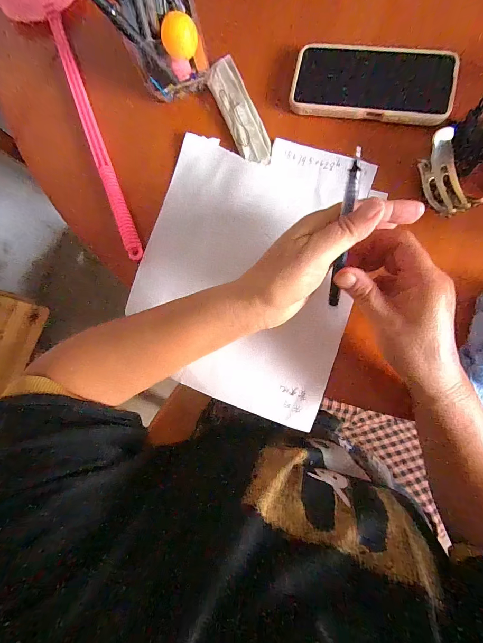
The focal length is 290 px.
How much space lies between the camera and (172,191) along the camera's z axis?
354mm

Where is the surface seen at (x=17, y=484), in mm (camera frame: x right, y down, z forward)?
(-176, 128, 231)

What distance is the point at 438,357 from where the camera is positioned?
22.3cm

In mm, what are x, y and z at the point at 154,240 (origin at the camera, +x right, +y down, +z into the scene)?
(-105, -96, 353)

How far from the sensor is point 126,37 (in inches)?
11.72

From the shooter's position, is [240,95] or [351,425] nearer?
[240,95]

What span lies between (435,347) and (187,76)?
1.282 ft

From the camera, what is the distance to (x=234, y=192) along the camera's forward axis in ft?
1.124

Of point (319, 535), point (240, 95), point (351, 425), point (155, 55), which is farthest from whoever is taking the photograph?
point (351, 425)

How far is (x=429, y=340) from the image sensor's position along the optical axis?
21.7 cm

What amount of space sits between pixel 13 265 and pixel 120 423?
1.073 m

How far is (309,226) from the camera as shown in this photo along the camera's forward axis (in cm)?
20.8

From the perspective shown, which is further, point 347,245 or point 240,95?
point 240,95

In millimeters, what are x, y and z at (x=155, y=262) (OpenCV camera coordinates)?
(-101, -69, 345)

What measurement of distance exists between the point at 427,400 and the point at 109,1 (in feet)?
1.467

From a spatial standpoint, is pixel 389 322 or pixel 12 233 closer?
pixel 389 322

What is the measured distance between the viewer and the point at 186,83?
0.350 meters

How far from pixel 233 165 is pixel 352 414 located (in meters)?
0.441

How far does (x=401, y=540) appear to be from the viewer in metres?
0.236

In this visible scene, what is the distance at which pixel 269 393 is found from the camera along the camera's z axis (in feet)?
1.061

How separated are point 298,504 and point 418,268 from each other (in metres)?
0.214

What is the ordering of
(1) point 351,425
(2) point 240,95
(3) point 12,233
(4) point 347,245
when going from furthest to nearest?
(3) point 12,233, (1) point 351,425, (2) point 240,95, (4) point 347,245

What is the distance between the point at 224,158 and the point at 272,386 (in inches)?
10.70
